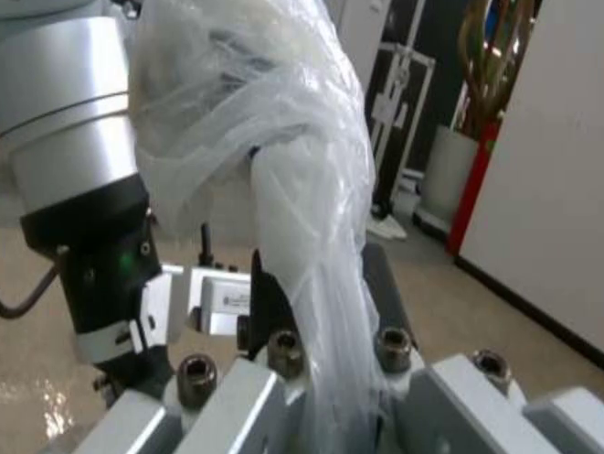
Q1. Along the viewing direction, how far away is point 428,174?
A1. ~2.72 meters

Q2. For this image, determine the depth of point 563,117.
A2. ~2.00 meters

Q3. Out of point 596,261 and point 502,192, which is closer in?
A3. point 596,261

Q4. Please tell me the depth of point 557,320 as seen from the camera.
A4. ~1.97 meters

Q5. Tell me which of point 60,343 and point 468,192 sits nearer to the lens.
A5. point 60,343

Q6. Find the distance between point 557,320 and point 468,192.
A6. ~0.65 meters

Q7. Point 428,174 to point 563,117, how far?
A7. ~0.82 meters

